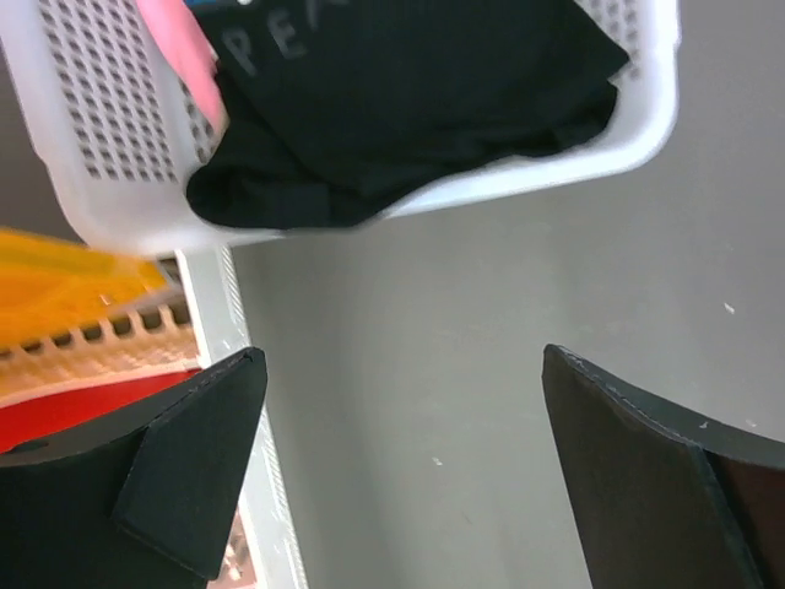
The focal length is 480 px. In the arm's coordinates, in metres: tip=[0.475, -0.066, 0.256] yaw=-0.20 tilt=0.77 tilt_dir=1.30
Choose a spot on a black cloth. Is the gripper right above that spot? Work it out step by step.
Black cloth: pixel (388, 97)
Where the gripper would land: (386, 289)
Gap right in the picture ~ 0.001 m
Gap up in the picture ~ 0.128 m
Picture right, in the arm's axes = (cos(yaw), sin(yaw)) = (cos(-0.20), sin(-0.20)) = (0.980, -0.199)
Picture up, in the arm's axes = (-sin(yaw), cos(yaw)) = (0.199, 0.980)
Move = gap right * picture right + gap up * picture up = 0.001 * (0.980, -0.199) + 0.128 * (0.199, 0.980) = (0.026, 0.125) m
New position = tip + move = (0.475, -0.066) + (0.026, 0.125) = (0.501, 0.059) m
Length of the move = sqrt(0.026**2 + 0.125**2) = 0.128 m
Lined up (within 0.02 m)? 0.128 >= 0.02, so no
